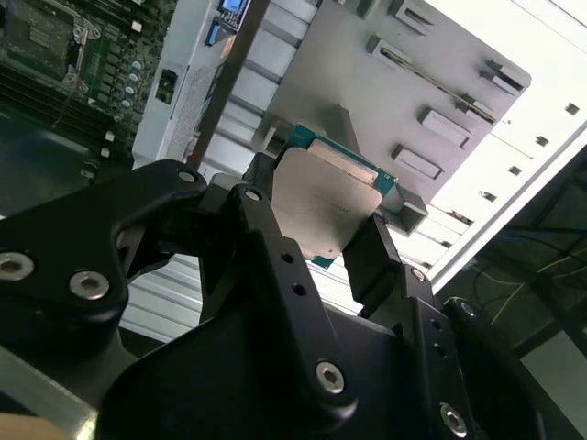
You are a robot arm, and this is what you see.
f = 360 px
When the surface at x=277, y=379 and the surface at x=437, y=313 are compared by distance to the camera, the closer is the surface at x=277, y=379.
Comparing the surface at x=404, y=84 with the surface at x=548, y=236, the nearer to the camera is the surface at x=404, y=84.
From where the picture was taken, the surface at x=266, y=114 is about 38.7 cm away.
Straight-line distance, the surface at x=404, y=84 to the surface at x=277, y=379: 36.1 cm.
